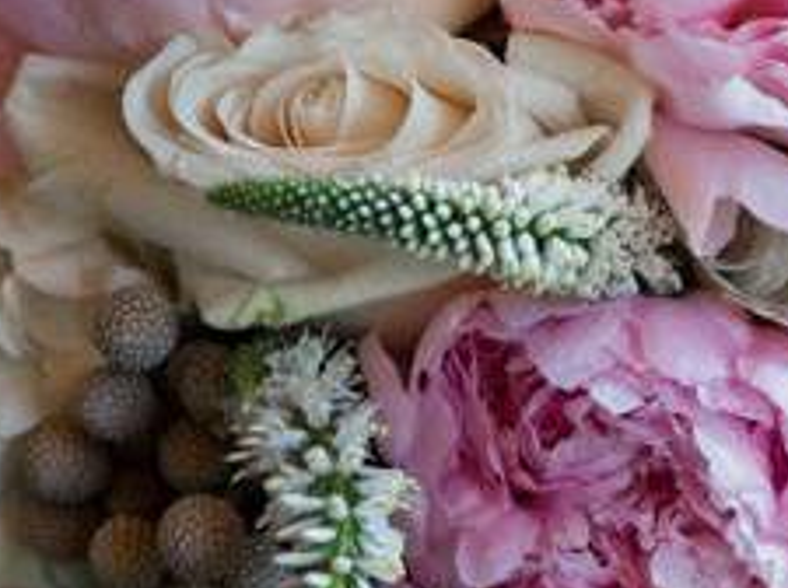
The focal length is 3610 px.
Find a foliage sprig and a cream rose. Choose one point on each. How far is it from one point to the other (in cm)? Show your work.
Foliage sprig: at (488, 225), depth ≈ 45.8 cm
Cream rose: at (316, 134), depth ≈ 47.8 cm
Difference in the image plane ≈ 2.6 cm
Depth difference = 47.8 − 45.8 = 2.0 cm
Straight-line distance = √(difference in the image plane² + depth difference²) = √(2.6² + 2.0²) = 3.3 cm
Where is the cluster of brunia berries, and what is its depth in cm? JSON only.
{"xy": [159, 561], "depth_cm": 49.8}
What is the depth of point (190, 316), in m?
0.50
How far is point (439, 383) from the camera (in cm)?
48.4
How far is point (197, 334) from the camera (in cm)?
50.4
